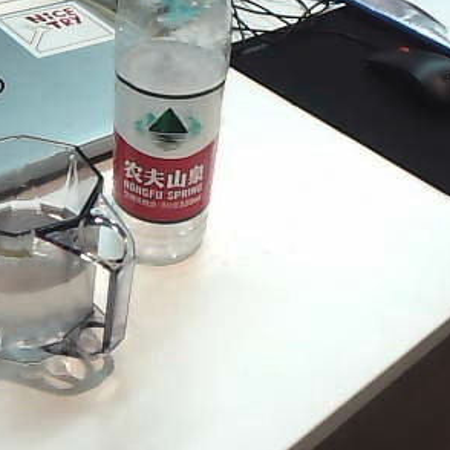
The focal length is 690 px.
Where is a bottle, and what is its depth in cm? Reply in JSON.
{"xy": [173, 6], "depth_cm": 34.1}
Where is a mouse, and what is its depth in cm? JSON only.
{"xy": [430, 75], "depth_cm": 62.4}
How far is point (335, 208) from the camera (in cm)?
50.8
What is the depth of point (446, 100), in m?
0.62
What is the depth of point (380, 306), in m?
0.44
